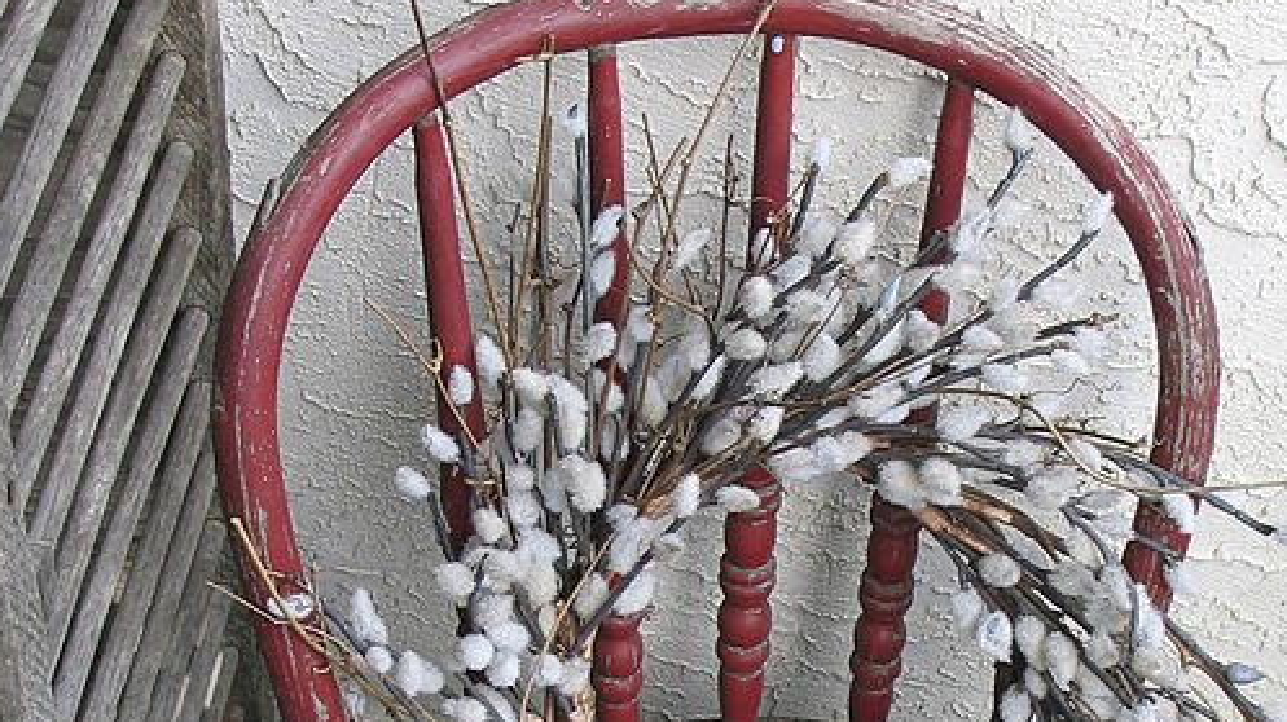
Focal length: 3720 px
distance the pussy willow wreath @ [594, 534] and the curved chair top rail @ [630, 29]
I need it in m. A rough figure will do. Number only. 0.2
